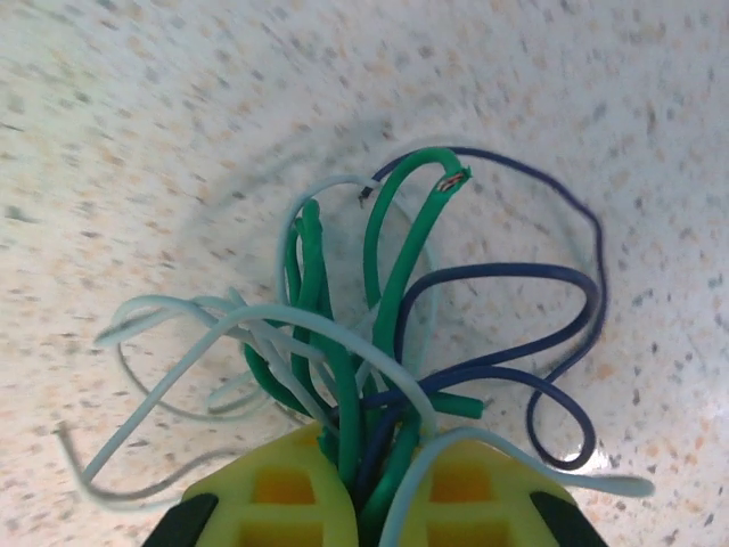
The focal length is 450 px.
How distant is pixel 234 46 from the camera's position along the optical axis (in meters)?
0.111

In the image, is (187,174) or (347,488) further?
(187,174)

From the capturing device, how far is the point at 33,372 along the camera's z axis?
116mm

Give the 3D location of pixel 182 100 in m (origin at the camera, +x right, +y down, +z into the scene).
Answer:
(-0.046, -0.045, 0.112)

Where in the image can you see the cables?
(387, 309)

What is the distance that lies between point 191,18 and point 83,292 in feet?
0.247

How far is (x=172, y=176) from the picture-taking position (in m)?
0.113

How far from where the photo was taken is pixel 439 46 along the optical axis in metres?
0.109

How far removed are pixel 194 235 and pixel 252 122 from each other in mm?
32

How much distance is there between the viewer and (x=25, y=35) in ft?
0.371

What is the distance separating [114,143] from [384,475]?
0.338 feet

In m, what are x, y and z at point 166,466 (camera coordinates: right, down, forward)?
(-0.052, 0.049, 0.116)

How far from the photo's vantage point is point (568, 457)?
0.111 meters

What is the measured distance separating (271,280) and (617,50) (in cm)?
10.2

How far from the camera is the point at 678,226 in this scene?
0.107 m

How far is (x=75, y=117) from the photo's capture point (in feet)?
0.372

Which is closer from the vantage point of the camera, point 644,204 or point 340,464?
point 340,464
